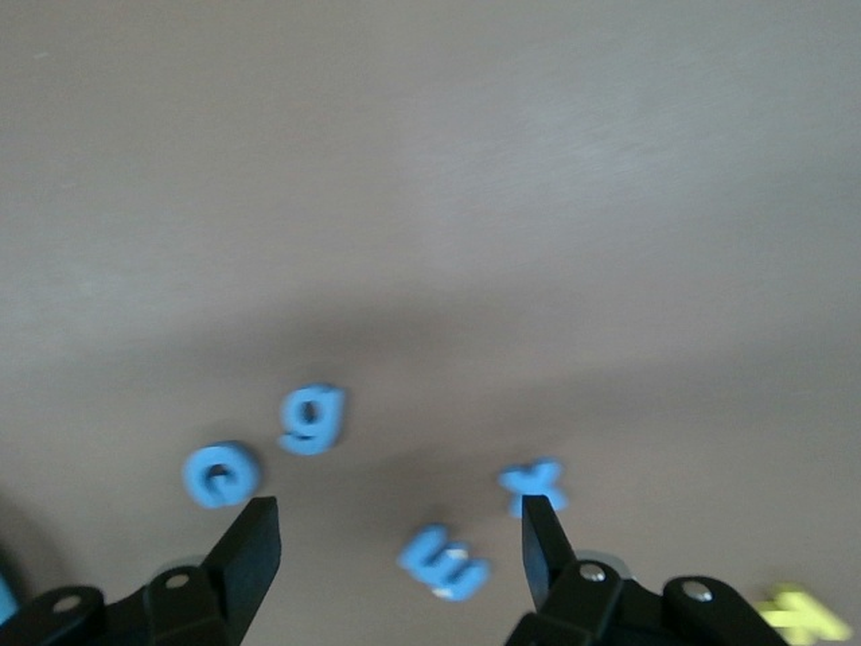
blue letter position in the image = (444, 561)
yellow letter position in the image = (798, 614)
